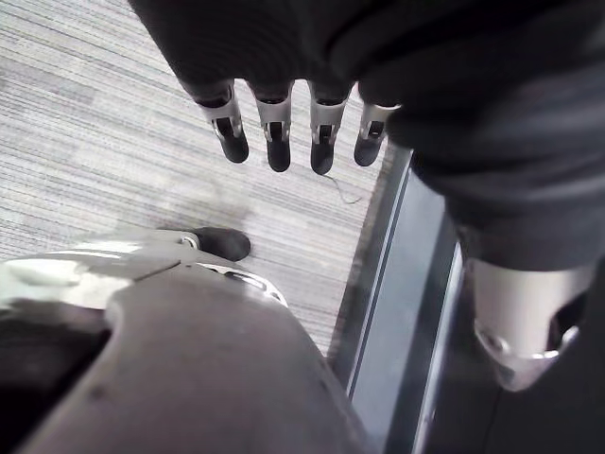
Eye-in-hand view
Taking the surface at (x=261, y=78) as the reference, the surface at (x=330, y=262) is farther away by fifty-one centimetres.
The floor at pixel (x=95, y=122) lies at roughly fifty centimetres from the camera.
Seen from the camera, the surface at (x=172, y=214) lies at a depth of fifty-three centimetres.
Between the surface at (x=209, y=176) and the surface at (x=482, y=129), the one lying at greater depth is the surface at (x=209, y=176).
As for the surface at (x=583, y=250) and the surface at (x=331, y=288), the farther away is the surface at (x=331, y=288).
The surface at (x=172, y=214) lies at a distance from the floor at pixel (x=95, y=122) of about twenty centimetres.
